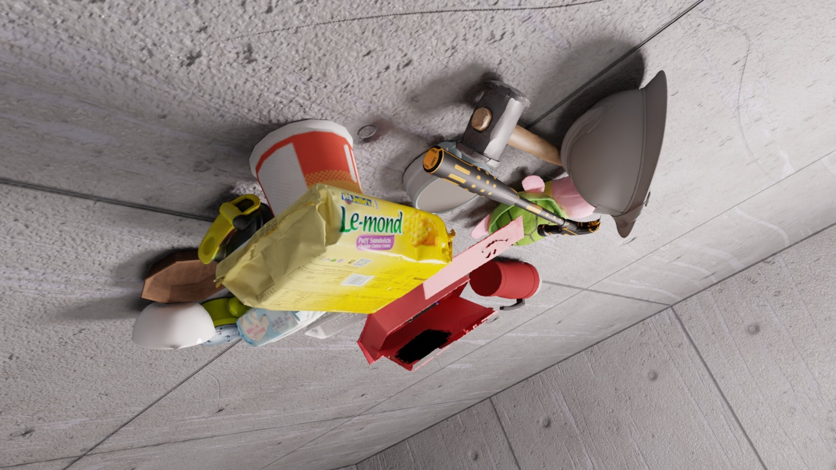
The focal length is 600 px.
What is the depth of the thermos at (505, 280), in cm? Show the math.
Opposite edges: (469, 283), (541, 283)
True size parallel to the image plane ≈ 15.2 cm
Size in the image = 541 - 469 = 72 px
Distance = focal length · true size / size in the image = 600 · 15.2 / 72 = 126.7 cm
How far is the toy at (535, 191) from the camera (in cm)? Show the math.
Opposite edges: (470, 234), (576, 190)
True size parallel to the image plane ≈ 19.6 cm
Size in the image = √((576 - 470)² + (234 - 190)²) = 115 px
Distance = focal length · true size / size in the image = 600 · 19.6 / 115 = 102.3 cm
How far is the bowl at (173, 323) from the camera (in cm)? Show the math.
Opposite edges: (131, 332), (216, 332)
True size parallel to the image plane ≈ 12.6 cm
Size in the image = 216 - 131 = 85 px
Distance = focal length · true size / size in the image = 600 · 12.6 / 85 = 88.9 cm
